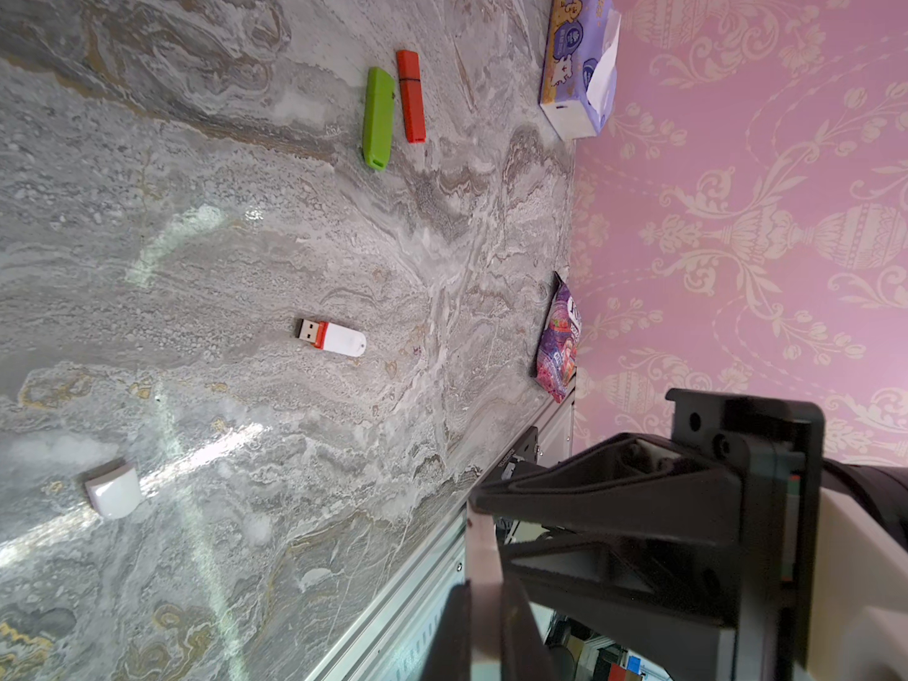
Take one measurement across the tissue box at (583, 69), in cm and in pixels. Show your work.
True size ≈ 8.7 cm
Endpoints: (544, 65), (615, 73)
Size in pixels = √((615 − 544)² + (73 − 65)²) = 71 px
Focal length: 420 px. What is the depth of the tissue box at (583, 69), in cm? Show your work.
Depth = focal length × true size / size in pixels = 420 × 8.7 / 71 = 51.5 cm
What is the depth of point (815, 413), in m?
0.126
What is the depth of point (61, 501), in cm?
17.4
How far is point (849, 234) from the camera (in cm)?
57.2
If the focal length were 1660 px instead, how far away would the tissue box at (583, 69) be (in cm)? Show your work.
Depth = focal length × true size / size in pixels = 1660 × 8.7 / 71 = 203.4 cm
